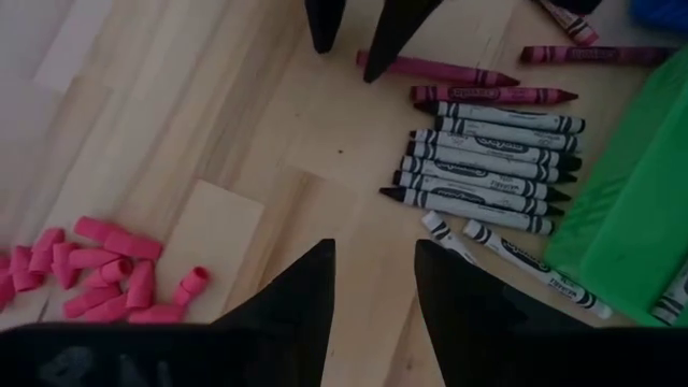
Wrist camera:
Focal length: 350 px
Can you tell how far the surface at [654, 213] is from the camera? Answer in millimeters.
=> 182
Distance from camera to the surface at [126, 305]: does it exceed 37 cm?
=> No
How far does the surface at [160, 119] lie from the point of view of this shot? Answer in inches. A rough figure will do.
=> 8
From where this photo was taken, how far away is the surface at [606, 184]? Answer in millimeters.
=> 160
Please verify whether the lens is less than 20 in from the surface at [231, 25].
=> Yes
